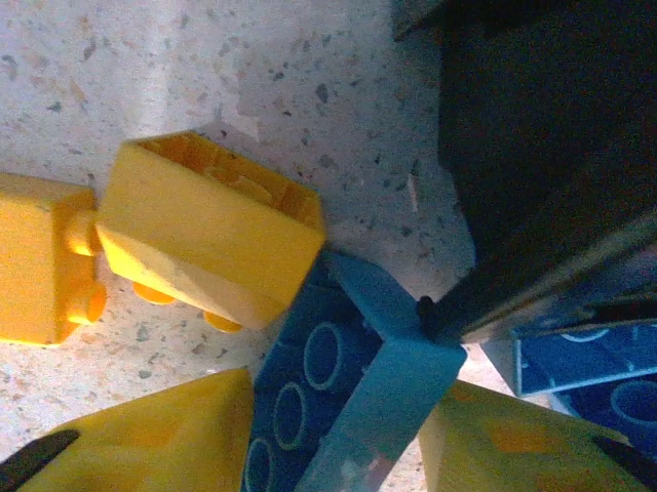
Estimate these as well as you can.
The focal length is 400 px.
In order to align with the yellow lego seen at <51, 296>, should the arm translate left or right? Return JSON.
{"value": "left"}
vertical distance from gripper axis to the yellow lego seen at <51, 296> (end-effector frame)? I need it in centimetres. Return JSON. Count up as positive.
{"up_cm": 2.8}
The yellow lego seen at <51, 296> is how far from the camera? I need it in centimetres. Return JSON.
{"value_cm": 7.8}
